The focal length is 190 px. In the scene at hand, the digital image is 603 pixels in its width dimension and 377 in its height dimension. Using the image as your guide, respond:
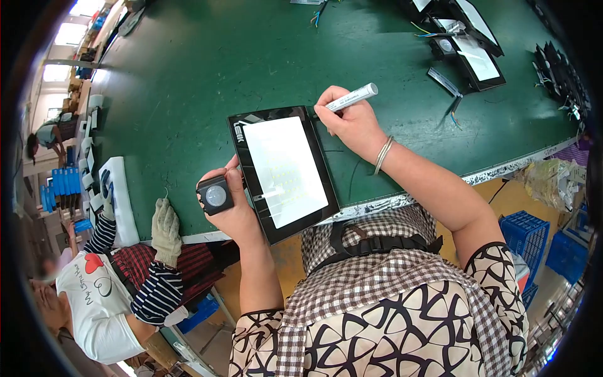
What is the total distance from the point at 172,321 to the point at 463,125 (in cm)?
94.6

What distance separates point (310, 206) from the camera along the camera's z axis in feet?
0.940

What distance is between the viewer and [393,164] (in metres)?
0.250

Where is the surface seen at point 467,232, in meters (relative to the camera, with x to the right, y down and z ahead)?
(0.240, 0.066, 0.209)

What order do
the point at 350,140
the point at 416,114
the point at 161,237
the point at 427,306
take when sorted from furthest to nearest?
the point at 161,237 > the point at 416,114 > the point at 350,140 > the point at 427,306

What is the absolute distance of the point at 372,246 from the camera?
26.5 cm

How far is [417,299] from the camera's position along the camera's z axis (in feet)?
0.468

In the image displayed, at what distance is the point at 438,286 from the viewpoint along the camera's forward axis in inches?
5.52

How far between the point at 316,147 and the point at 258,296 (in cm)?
26.7

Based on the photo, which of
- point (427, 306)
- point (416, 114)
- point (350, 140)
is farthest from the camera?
point (416, 114)

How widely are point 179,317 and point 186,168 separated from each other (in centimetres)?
50.6

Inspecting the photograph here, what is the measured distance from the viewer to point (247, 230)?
0.232 metres

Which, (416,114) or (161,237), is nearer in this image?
(416,114)

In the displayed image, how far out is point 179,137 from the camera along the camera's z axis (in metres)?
0.380

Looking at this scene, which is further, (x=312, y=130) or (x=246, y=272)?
(x=312, y=130)

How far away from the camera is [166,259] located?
1.262 ft

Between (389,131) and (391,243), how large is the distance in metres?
0.183

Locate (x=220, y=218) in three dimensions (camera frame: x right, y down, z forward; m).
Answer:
(-0.111, 0.038, 0.224)

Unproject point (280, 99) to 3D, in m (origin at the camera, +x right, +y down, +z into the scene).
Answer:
(-0.050, -0.161, 0.320)

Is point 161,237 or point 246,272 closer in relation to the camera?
point 246,272

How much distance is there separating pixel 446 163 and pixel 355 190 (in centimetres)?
18.3

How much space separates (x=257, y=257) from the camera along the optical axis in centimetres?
25.8

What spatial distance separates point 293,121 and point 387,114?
0.159 meters
